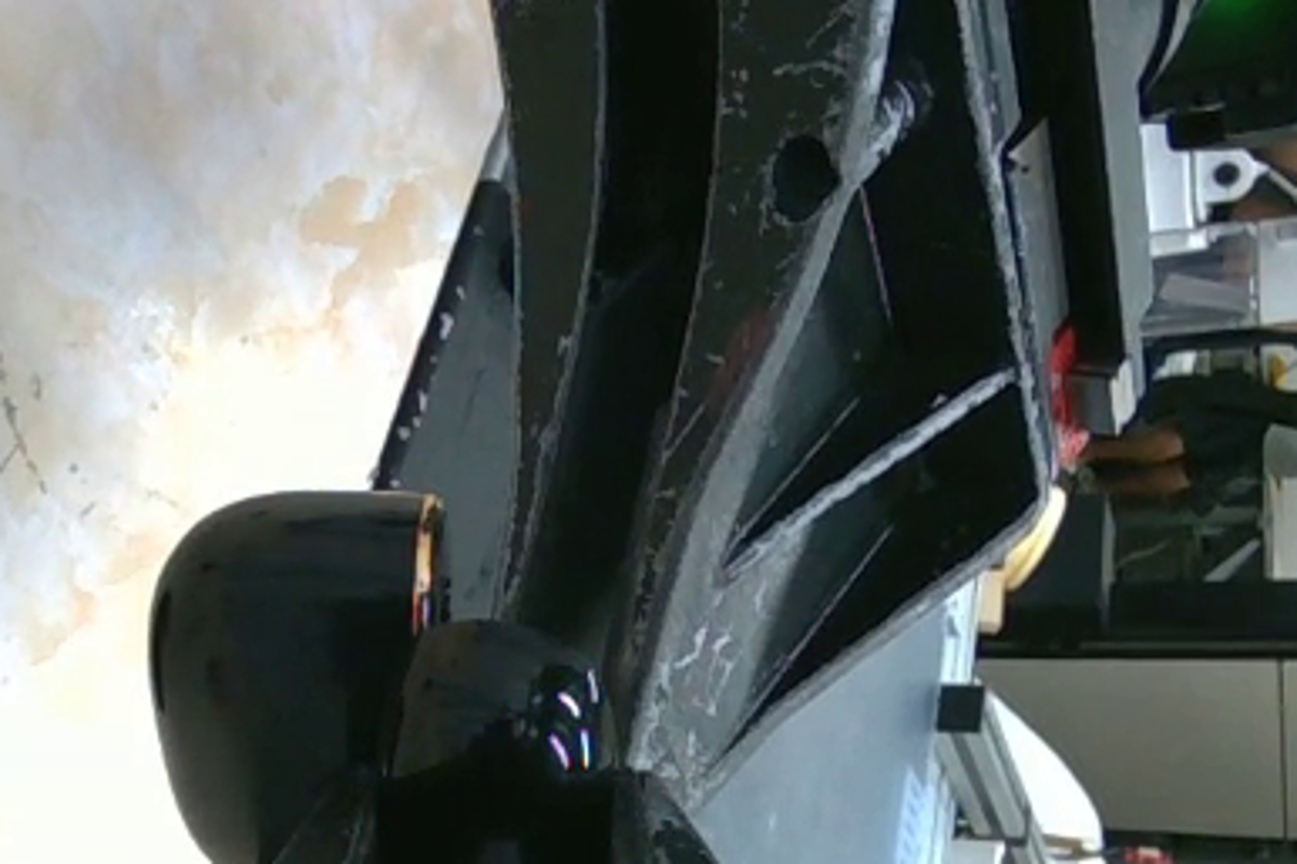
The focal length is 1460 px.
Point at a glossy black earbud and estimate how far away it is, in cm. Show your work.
Location: (495, 795)
Edge pixels: (381, 820), (606, 830)
Span in the image = sqrt((606 - 381)^2 + (830 - 820)^2) = 225 px
Real span ≈ 2.0 cm
Depth = focal length * real span / span in the image = 1460 * 2.0 / 225 = 13.0 cm
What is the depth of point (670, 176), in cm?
18.2
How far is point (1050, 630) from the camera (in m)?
3.983
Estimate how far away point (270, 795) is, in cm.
14.4
